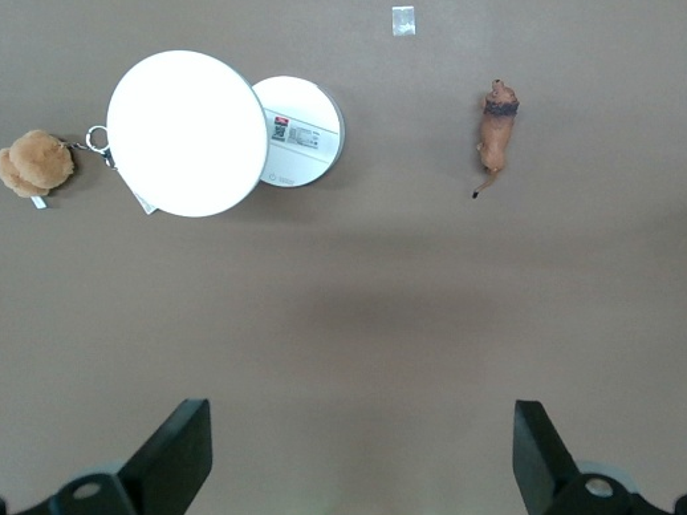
More than 4 centimeters wide: is that true of the brown plush toy at (37, 165)? True or false?
Answer:
true
